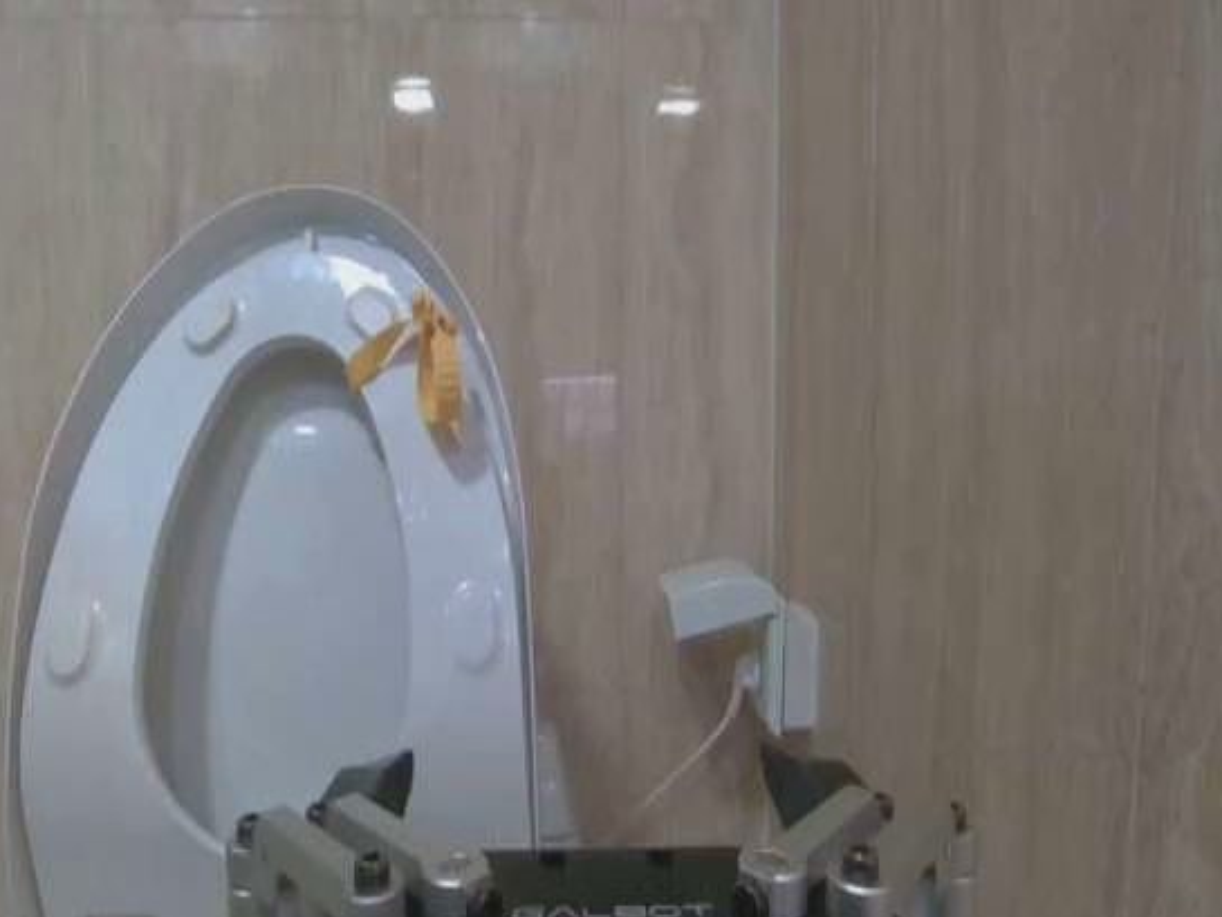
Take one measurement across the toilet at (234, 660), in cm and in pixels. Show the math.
True size ≈ 38.4 cm
Edges: (19, 606), (535, 736)
Size in the image = √((535 − 19)² + (736 − 606)²) = 532 px
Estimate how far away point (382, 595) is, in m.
0.589
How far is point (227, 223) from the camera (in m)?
0.594
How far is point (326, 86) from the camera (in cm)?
84.1
